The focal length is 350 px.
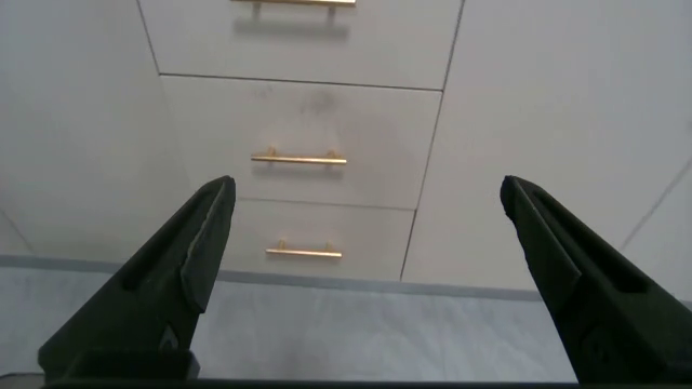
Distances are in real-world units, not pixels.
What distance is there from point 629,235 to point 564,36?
460 mm

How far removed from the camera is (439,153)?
582 millimetres

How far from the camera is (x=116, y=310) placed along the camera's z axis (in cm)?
7.3

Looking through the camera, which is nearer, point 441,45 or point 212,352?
point 441,45

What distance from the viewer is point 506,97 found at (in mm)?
510

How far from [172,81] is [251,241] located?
358 millimetres

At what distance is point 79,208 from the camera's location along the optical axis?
0.704 m

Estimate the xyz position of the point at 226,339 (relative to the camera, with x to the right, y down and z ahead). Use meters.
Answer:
(-0.246, 0.302, 0.726)

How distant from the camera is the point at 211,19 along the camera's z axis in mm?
453

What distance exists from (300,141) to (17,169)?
21.06 inches

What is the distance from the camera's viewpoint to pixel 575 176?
0.600 m

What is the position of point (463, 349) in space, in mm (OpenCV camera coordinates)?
(247, 329, 742)

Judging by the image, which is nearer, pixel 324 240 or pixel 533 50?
pixel 533 50

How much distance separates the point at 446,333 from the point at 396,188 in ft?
1.186

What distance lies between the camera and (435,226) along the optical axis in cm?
69.7

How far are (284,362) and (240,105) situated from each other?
19.67 inches

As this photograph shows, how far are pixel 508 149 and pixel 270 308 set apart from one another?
0.578 m

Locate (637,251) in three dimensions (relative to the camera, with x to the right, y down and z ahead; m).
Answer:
(0.593, 0.118, 0.716)

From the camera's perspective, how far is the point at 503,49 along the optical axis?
465 millimetres

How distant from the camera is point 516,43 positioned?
1.510 ft

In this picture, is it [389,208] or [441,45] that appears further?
[389,208]
